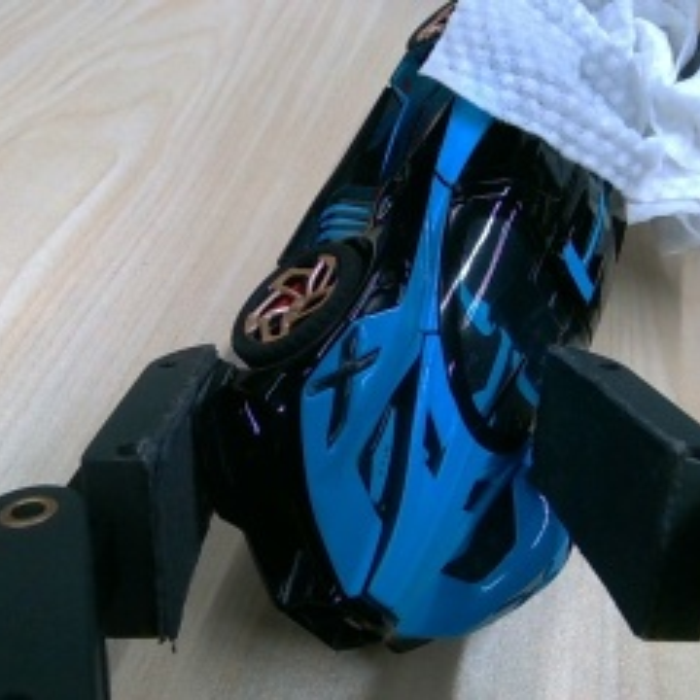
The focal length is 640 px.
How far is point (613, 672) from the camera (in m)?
0.116
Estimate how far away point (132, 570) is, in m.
0.067
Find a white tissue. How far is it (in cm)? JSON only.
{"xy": [567, 65], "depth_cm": 9.8}
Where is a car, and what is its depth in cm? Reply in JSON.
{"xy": [438, 278], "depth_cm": 8.4}
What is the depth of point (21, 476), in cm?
12.1
